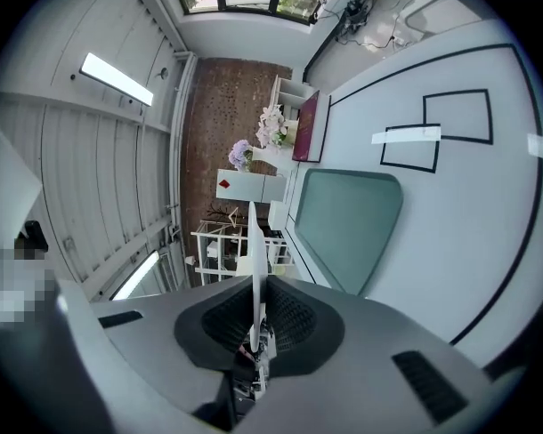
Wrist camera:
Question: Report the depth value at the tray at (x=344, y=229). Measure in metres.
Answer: It's about 0.277 m away.

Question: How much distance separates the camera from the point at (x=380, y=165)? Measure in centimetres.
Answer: 18.9 cm from the camera.

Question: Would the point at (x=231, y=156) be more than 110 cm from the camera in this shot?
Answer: no

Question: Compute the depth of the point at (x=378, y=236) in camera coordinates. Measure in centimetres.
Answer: I'd say 18.8 cm.

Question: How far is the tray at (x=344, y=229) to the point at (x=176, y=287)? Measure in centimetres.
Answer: Approximately 416.8 cm.

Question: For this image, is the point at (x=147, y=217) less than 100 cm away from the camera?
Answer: no

